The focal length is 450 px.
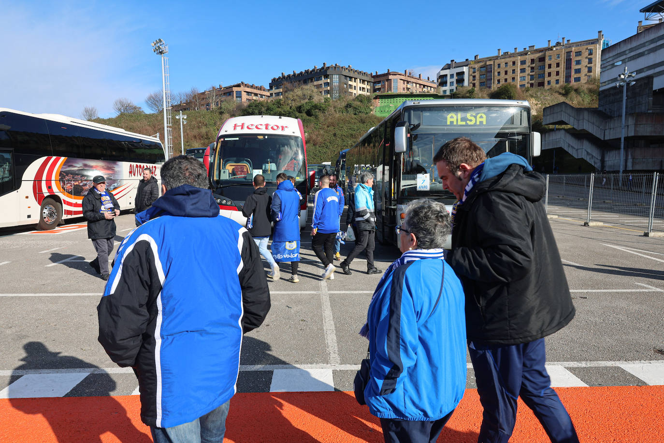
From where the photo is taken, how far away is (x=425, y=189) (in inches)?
343

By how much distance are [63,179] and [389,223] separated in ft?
39.9

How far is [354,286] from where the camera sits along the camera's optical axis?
294 inches

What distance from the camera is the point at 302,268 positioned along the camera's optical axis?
8.89 meters

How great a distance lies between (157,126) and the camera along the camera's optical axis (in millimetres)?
66188

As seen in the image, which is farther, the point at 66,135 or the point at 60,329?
the point at 66,135

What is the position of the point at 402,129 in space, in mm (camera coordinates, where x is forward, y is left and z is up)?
(8398, -1318, 1726)

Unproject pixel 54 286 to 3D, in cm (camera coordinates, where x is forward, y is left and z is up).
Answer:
(739, 457, -107)

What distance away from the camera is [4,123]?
1309 centimetres

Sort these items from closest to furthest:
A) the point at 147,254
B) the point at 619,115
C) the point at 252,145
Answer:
the point at 147,254 → the point at 252,145 → the point at 619,115

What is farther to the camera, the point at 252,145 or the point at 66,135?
the point at 66,135

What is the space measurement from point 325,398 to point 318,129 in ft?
219

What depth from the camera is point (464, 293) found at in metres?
2.36

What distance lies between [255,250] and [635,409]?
3.22 meters

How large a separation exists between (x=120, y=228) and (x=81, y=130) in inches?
169

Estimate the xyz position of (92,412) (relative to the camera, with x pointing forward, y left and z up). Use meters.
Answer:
(3.39, 1.81, -1.44)

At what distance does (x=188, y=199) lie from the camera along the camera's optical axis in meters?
2.02

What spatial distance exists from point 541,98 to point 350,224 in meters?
74.1

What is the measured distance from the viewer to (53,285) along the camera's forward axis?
7480 millimetres

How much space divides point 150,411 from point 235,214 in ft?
28.0

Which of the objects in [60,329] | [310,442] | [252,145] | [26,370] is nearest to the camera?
[310,442]

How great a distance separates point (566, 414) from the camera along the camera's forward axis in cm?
246
